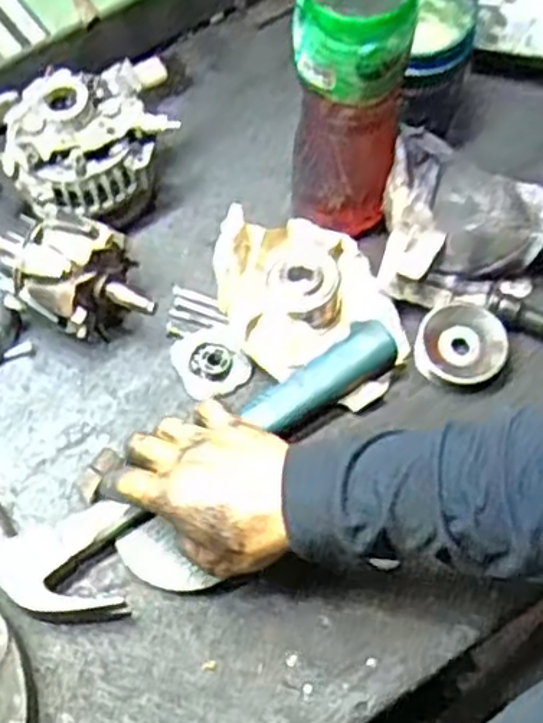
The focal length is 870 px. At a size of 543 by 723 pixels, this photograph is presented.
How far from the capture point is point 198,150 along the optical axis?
75.8 cm

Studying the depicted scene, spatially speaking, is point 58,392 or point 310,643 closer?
point 310,643

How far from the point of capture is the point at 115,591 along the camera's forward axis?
1.934ft

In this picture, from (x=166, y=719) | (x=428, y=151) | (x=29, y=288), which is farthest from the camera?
(x=428, y=151)

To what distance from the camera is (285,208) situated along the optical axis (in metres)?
0.756

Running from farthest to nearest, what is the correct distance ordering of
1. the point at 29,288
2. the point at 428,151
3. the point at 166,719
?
1. the point at 428,151
2. the point at 29,288
3. the point at 166,719

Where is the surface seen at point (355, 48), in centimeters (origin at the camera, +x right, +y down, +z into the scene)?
(5.0, -19.1, 58.9)

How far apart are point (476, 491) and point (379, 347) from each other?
7.68 inches

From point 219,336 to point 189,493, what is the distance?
0.571ft

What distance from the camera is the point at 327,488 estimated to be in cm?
51.4

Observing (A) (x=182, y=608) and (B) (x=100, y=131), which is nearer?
(A) (x=182, y=608)

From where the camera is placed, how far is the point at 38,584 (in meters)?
0.558

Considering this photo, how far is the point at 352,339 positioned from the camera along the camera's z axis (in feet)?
2.138

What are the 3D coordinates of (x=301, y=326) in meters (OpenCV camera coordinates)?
(0.022, -0.024, 0.676)

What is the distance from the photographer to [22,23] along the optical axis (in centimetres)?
94.4

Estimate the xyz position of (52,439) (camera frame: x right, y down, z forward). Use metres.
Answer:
(-0.165, 0.059, 0.645)

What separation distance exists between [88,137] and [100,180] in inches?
1.22

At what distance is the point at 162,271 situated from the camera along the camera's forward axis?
71.0 cm

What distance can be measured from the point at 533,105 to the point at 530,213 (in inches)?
5.10

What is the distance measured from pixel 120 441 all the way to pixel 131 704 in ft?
0.634

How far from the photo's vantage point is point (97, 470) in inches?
24.15

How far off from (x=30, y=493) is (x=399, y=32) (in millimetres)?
395

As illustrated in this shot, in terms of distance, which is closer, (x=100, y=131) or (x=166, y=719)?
(x=166, y=719)
